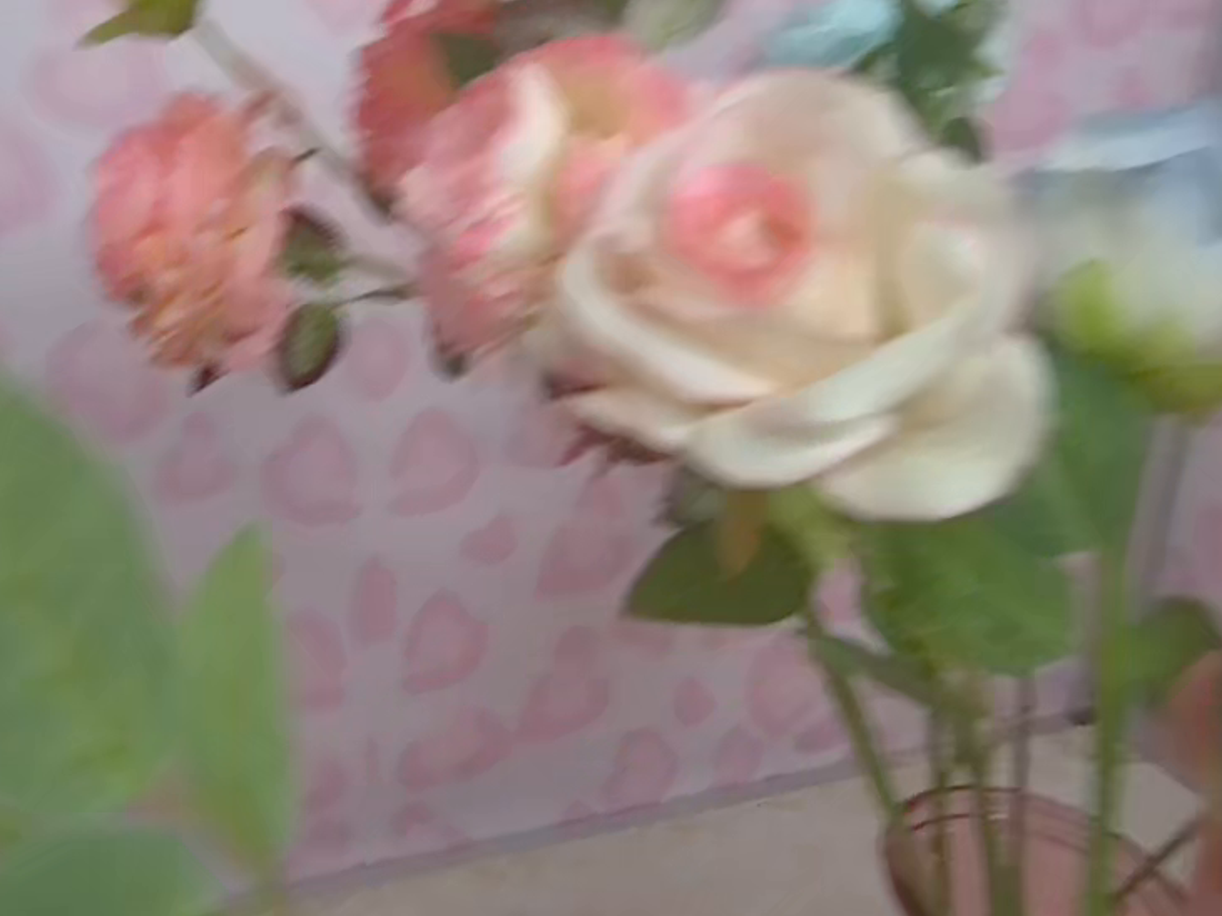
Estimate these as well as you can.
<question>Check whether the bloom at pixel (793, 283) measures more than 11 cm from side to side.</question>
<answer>No.</answer>
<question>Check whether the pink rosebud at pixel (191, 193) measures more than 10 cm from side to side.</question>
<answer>No.</answer>
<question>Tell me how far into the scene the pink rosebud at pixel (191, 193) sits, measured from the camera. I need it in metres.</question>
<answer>0.291 m.</answer>
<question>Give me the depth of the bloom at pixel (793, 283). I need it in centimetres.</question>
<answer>18.2 cm.</answer>
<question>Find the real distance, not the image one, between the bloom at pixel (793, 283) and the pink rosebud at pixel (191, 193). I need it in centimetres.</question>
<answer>17.2 cm.</answer>
